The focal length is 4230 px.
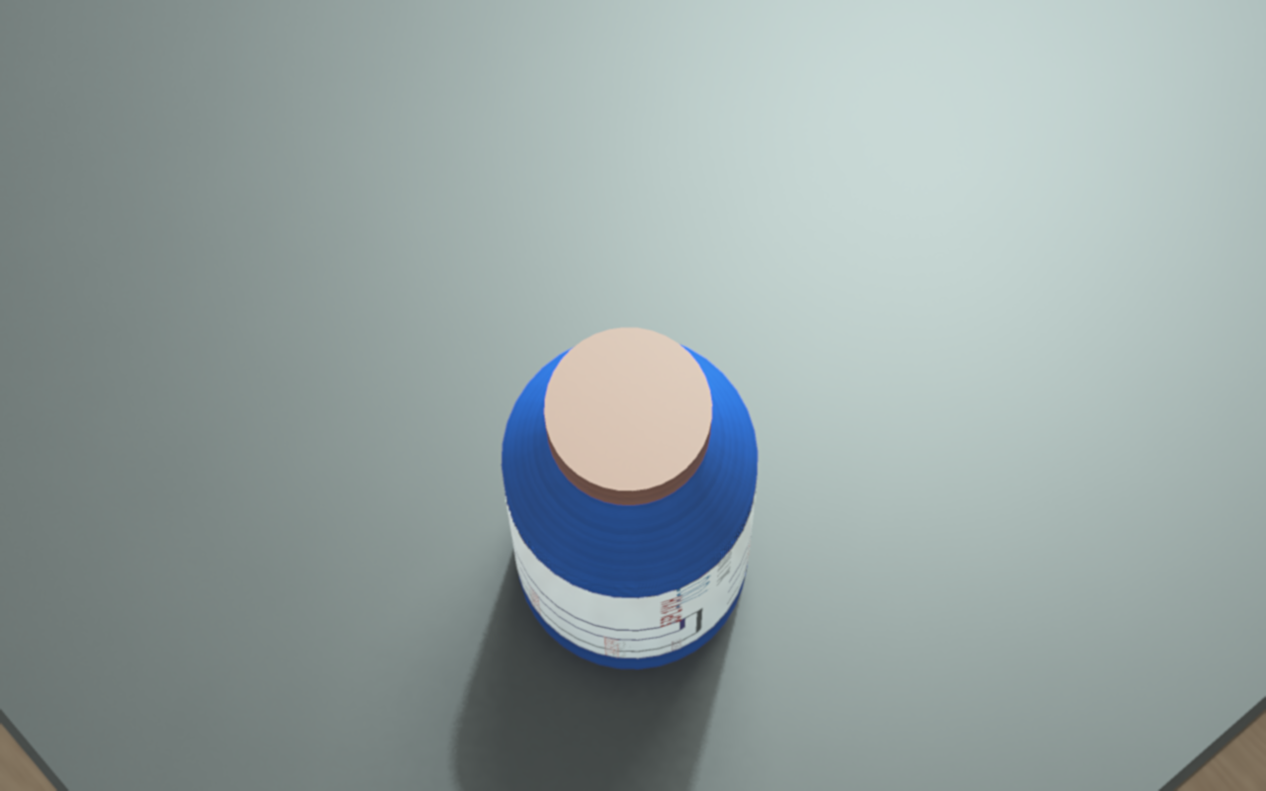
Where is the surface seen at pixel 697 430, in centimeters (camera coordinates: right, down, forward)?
(1.2, 0.6, 75.6)

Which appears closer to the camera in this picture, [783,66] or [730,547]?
[730,547]

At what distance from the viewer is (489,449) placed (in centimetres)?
89.8

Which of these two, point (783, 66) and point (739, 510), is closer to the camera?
point (739, 510)

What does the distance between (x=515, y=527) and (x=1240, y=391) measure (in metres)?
0.178

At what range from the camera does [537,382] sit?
0.796 m

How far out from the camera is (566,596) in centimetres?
82.4

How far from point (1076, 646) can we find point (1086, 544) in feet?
0.072

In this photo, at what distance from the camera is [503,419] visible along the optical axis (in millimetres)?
899

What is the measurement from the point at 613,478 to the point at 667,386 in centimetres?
1.9

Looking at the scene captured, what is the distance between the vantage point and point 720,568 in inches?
32.09

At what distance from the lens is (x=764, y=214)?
909 millimetres

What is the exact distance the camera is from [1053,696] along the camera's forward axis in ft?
2.904

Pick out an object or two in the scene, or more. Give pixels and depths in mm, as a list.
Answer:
- bottle (630, 497): 760 mm

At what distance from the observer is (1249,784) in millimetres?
1647

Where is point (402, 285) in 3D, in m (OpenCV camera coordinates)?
(-0.049, -0.024, 0.906)

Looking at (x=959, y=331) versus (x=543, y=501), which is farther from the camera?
(x=959, y=331)

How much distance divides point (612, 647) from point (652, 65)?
0.442 ft
